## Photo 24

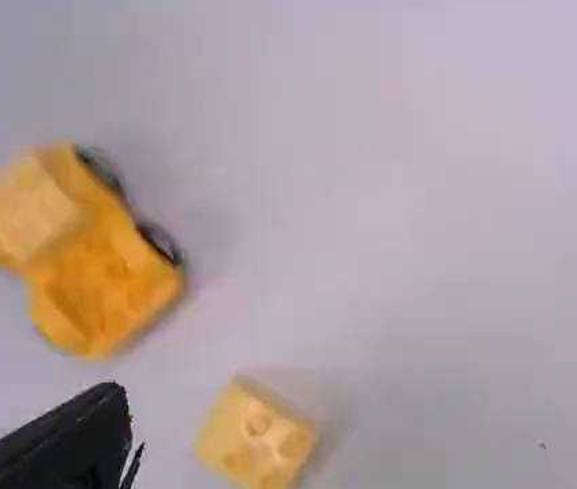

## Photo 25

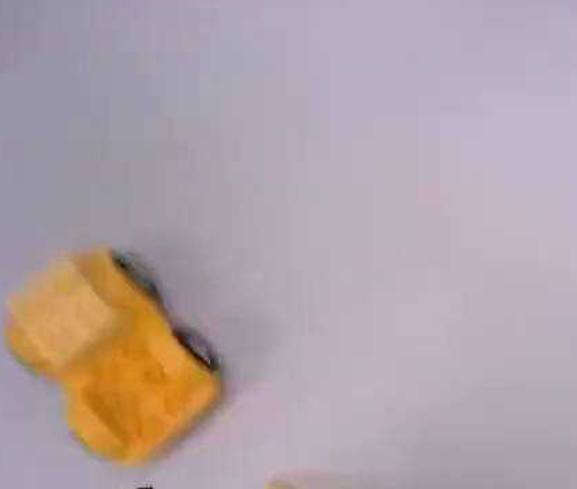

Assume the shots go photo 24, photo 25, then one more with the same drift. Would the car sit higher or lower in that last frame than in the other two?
Lower.
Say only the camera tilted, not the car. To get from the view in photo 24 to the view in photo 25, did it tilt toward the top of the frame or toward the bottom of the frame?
Toward the top of the frame.
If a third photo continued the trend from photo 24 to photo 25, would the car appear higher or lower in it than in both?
Lower.
